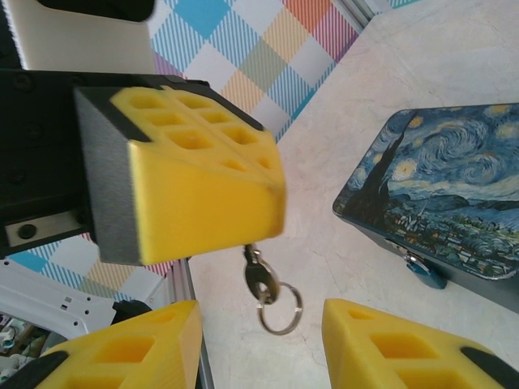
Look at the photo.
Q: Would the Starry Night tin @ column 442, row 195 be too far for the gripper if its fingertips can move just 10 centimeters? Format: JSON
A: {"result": true}
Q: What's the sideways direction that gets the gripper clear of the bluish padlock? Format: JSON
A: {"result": "left"}
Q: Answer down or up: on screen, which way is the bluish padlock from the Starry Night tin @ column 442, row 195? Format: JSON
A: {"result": "down"}
